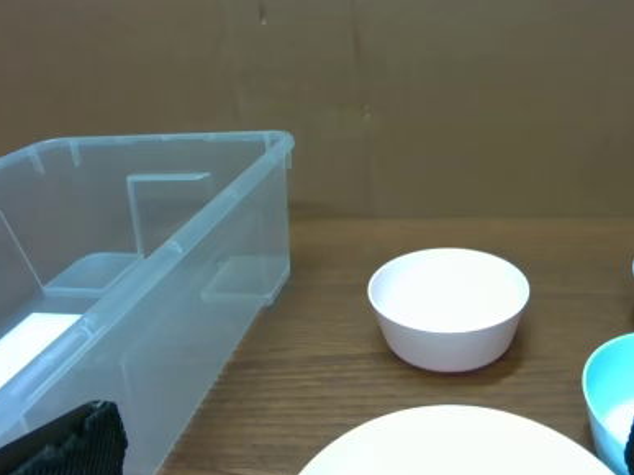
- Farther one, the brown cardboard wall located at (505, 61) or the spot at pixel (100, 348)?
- the brown cardboard wall located at (505, 61)
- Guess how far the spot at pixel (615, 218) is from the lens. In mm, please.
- ~559 millimeters
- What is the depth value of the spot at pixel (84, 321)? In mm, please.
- ~244 millimeters
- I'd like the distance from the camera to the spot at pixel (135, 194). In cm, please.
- ~57.0 centimeters
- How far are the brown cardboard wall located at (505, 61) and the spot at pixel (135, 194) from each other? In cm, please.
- ~40.5 centimeters
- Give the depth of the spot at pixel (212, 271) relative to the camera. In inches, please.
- ~13.8 inches
